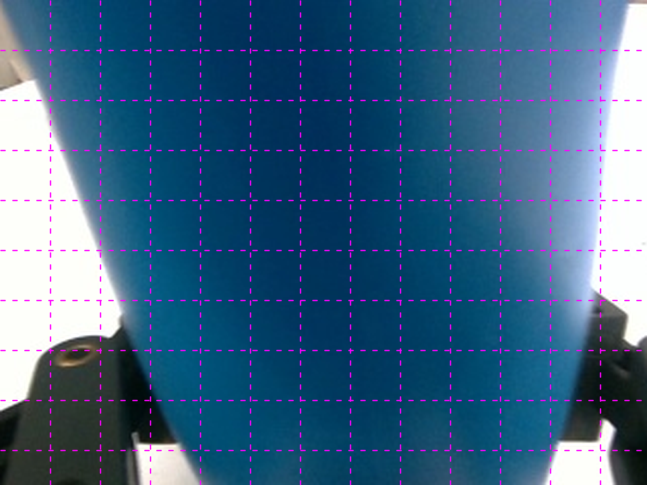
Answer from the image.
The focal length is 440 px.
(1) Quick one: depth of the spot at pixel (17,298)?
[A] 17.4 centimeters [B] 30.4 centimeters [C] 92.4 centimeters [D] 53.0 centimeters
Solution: [A]
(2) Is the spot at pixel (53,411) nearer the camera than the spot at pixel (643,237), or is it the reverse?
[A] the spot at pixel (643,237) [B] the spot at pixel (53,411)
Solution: [B]
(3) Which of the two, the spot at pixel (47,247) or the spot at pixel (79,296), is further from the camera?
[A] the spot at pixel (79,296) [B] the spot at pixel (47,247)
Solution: [B]
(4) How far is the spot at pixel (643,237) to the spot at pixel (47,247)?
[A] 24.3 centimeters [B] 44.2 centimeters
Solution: [A]
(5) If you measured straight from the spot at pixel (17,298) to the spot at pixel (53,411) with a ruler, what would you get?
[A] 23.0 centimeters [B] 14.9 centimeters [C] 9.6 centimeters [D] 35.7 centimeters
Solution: [B]
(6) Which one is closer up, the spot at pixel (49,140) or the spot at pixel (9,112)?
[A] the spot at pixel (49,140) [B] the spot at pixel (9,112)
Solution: [A]
